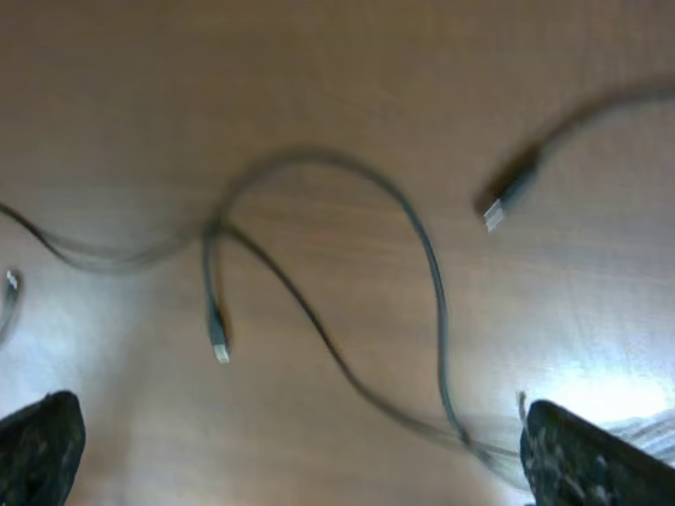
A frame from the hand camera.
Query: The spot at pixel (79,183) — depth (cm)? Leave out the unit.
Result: 31.9
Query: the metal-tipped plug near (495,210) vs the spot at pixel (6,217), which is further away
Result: spot at pixel (6,217)
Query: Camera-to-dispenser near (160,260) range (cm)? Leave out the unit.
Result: no dispenser in this image
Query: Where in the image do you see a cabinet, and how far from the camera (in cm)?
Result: no cabinet in this image
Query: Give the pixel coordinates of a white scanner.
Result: not in view
